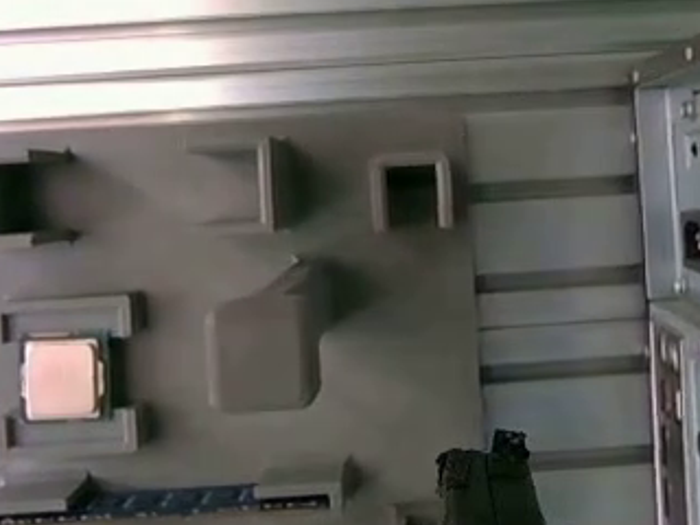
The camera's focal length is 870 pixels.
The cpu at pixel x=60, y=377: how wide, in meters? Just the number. 0.034
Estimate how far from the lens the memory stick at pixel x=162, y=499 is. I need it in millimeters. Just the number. 357
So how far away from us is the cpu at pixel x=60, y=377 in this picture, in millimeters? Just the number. 355
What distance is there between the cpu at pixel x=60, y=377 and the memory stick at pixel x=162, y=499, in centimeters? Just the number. 6.6
